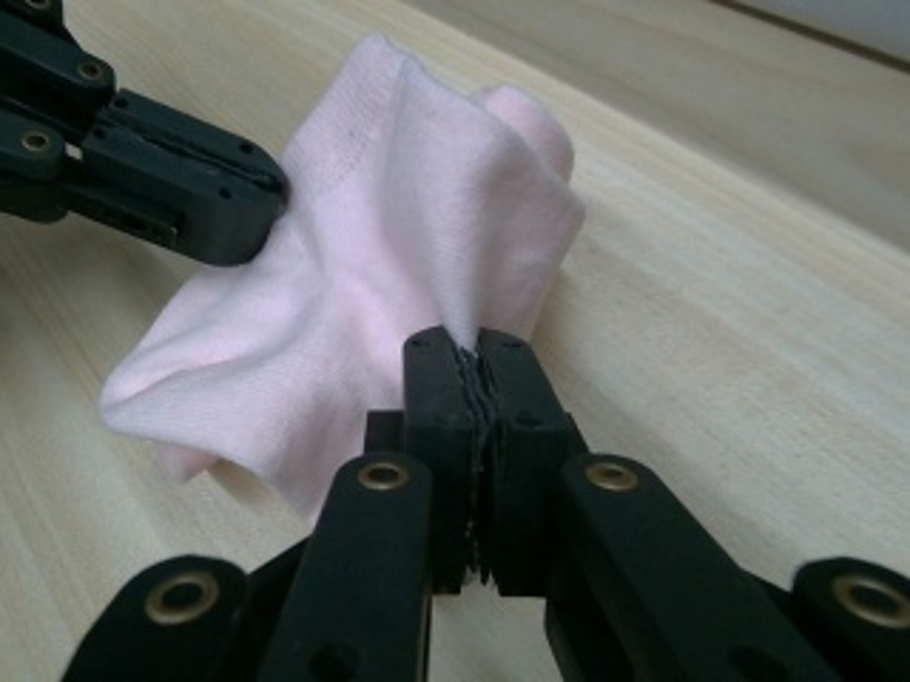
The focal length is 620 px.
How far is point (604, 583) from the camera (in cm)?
5.6
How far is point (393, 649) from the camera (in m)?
0.045
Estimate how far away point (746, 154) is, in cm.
14.4
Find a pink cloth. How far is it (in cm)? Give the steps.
Pixel: (425, 234)
Edges: (239, 462), (517, 91)
Apparent span = √((517 - 239)² + (462 - 91)²) = 464 px
Real span ≈ 7.2 cm
Depth = focal length × real span / apparent span = 620 × 7.2 / 464 = 9.6 cm
